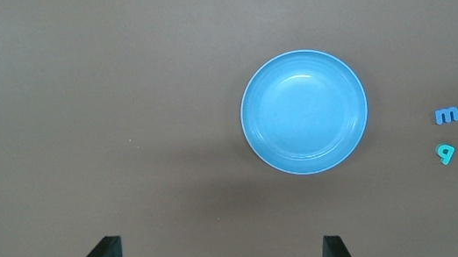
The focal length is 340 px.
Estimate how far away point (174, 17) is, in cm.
54.2
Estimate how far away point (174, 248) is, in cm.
59.6
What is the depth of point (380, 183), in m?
0.568
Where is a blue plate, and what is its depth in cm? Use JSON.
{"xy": [304, 110], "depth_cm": 54.9}
